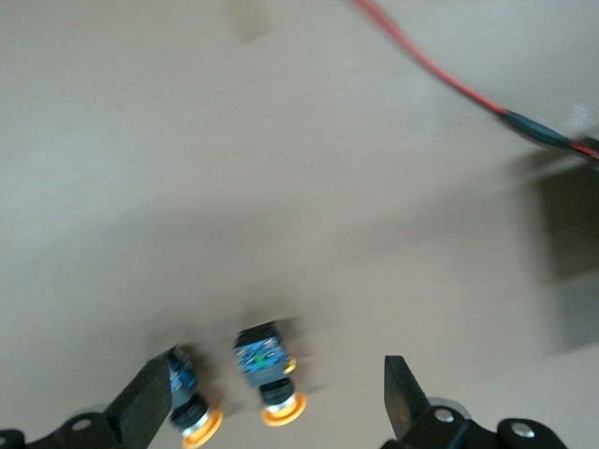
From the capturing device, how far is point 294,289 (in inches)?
11.97

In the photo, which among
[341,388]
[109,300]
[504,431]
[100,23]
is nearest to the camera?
[504,431]

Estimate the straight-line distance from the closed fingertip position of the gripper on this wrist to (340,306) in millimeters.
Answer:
151

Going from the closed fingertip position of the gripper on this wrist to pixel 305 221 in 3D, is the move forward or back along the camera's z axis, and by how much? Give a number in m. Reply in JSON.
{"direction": "forward", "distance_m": 0.126}

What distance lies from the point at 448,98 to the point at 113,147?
10.00 inches

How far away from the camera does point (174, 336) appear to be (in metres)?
0.312

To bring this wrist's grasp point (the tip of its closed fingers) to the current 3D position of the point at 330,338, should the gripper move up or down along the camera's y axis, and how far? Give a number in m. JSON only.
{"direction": "down", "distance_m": 0.033}

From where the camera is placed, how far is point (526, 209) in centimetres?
29.2

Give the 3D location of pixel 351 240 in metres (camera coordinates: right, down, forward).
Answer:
(0.040, 0.010, 0.295)

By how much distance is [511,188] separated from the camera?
0.287 m

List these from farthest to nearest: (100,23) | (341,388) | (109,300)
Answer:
(341,388), (109,300), (100,23)

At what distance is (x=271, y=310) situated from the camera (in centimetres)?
30.8

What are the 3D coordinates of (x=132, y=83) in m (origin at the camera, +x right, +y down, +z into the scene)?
(-0.123, -0.105, 0.261)

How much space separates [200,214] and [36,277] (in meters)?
0.147

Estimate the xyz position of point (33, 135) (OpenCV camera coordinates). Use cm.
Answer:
(-20.0, -7.0, 26.8)

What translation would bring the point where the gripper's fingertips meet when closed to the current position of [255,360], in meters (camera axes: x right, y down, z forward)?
(-0.027, 0.043, 0.124)

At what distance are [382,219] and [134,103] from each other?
0.207 meters

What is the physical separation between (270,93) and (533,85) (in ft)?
0.645

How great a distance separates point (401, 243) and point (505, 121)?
12.2 cm

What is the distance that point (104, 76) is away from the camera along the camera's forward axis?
25.9 cm

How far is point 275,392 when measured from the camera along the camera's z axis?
0.295m

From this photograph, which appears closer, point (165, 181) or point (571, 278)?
point (165, 181)

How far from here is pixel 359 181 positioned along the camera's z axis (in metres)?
0.283

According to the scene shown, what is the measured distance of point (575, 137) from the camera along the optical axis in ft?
0.915

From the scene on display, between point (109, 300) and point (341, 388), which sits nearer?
point (109, 300)

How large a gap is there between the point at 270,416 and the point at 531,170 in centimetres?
29.0
